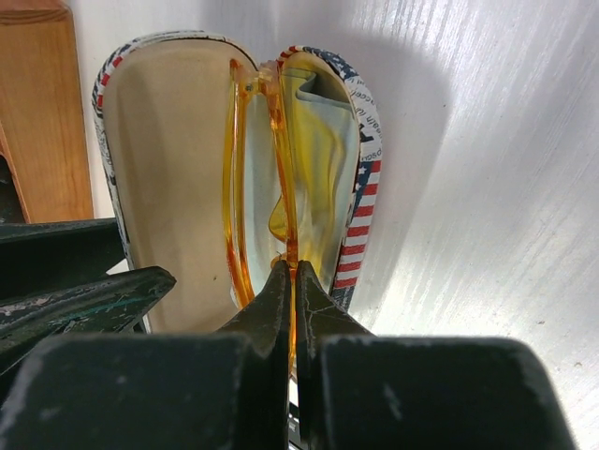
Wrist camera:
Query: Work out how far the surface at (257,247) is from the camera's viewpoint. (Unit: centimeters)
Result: 16.5 cm
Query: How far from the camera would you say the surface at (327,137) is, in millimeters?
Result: 118 mm
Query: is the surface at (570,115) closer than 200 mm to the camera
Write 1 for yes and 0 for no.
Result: 1
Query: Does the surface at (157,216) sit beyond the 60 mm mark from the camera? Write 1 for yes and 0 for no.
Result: 1
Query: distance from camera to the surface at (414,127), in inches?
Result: 5.0 in
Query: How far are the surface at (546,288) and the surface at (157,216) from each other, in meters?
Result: 0.143 m
